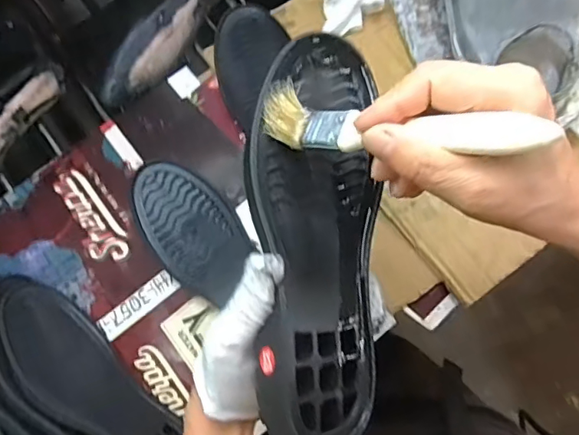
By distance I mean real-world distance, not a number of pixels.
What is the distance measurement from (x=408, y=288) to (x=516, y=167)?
0.794ft

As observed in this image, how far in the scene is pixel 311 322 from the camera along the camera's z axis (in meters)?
0.268

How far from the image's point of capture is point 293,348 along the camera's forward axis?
0.258 metres

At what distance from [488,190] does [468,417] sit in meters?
0.327

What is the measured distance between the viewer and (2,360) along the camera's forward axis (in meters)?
0.409

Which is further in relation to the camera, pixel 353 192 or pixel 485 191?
pixel 353 192

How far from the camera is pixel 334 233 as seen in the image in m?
0.291

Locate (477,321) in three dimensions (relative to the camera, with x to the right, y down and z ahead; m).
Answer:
(0.435, 0.241, 1.175)

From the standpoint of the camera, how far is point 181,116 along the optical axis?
1.710 ft

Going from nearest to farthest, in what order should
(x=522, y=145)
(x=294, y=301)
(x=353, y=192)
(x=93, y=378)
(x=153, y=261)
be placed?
(x=522, y=145)
(x=294, y=301)
(x=353, y=192)
(x=93, y=378)
(x=153, y=261)

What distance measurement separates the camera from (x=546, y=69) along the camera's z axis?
45.9cm

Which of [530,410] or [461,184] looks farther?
[530,410]

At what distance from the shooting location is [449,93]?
230 millimetres

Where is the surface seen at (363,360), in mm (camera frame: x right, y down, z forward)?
(41, 80, 283)

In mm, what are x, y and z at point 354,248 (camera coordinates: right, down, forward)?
(37, 18, 292)

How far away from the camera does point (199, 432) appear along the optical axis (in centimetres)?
31.3

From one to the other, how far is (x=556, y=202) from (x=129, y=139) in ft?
1.339

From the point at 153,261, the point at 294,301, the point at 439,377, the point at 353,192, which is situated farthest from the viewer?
the point at 439,377

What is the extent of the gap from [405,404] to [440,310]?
0.111 metres

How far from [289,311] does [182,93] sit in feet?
1.099

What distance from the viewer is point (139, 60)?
53.0 centimetres

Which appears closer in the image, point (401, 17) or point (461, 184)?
point (461, 184)

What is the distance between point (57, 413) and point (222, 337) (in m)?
0.210
